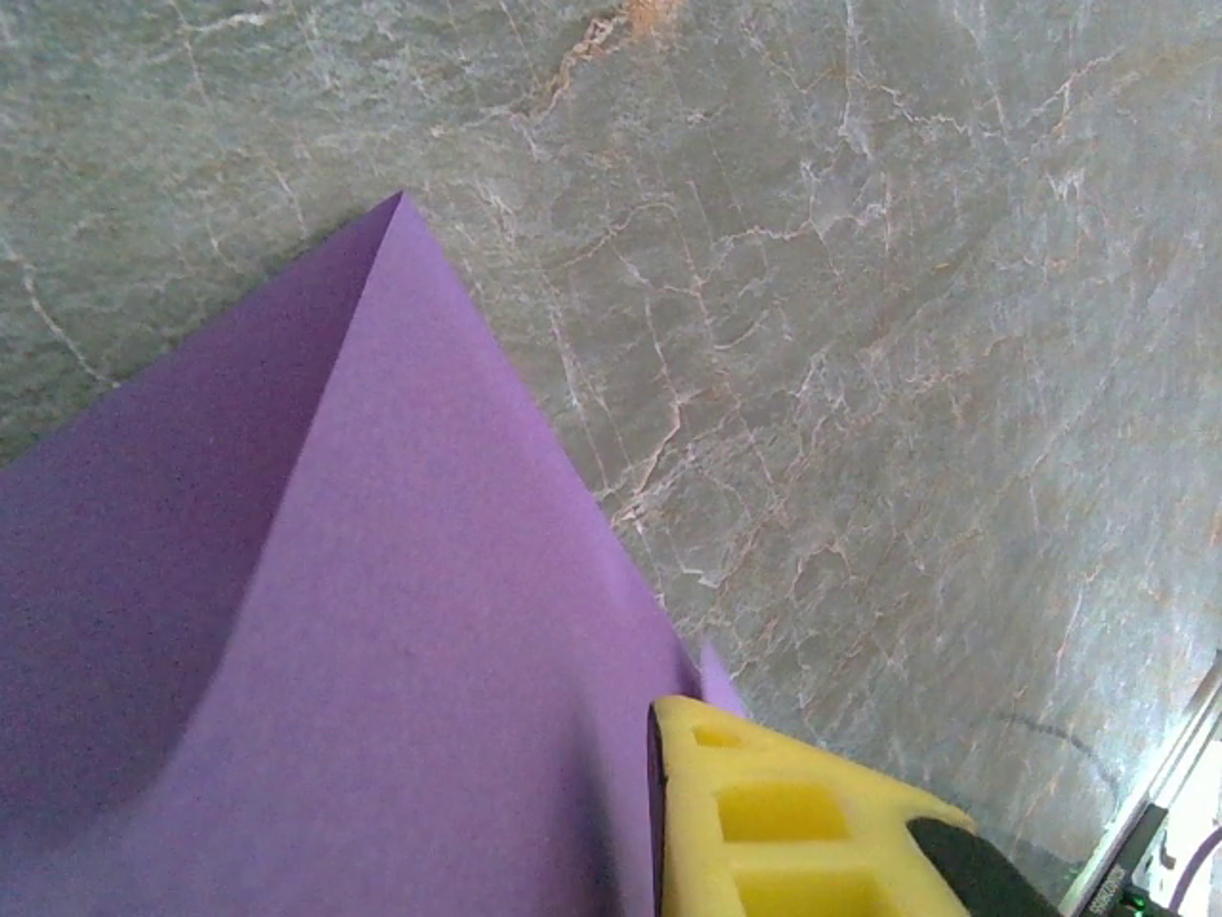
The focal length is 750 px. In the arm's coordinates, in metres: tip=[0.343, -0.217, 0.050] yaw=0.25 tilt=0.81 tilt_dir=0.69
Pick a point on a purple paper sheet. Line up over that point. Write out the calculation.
Purple paper sheet: at (337, 648)
Going straight down, the gripper lands at: (547, 704)
Error right in the image: about -0.031 m
Error up in the image: about 0.019 m
Image right, in the arm's axes = (cos(yaw), sin(yaw)) = (cos(0.25), sin(0.25)) = (0.969, 0.247)
Image up, in the arm's axes = (-sin(yaw), cos(yaw)) = (-0.247, 0.969)
Move = error right * image right + error up * image up = -0.031 * (0.969, 0.247) + 0.019 * (-0.247, 0.969) = (-0.035, 0.011) m
Target = tip + move = (0.343, -0.217) + (-0.035, 0.011) = (0.308, -0.206) m
Distance to move = sqrt((-0.035)^2 + 0.011^2) = 0.037 m
Lined up before the move (within 0.02 m)? 0.037 >= 0.02, so no
